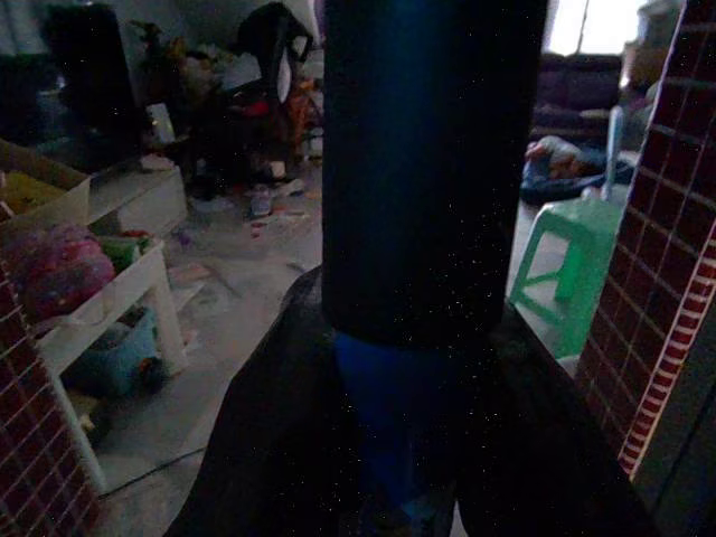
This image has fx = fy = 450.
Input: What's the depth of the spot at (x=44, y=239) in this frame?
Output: approx. 85.9 cm
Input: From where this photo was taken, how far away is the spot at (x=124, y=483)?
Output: approx. 96.6 cm
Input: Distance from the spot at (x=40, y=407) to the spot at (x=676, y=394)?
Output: approx. 88.6 cm
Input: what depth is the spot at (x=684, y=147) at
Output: approx. 42.0 cm
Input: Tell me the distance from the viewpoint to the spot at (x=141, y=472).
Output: approx. 98.8 cm
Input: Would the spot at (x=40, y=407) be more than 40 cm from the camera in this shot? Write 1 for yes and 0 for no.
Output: 1
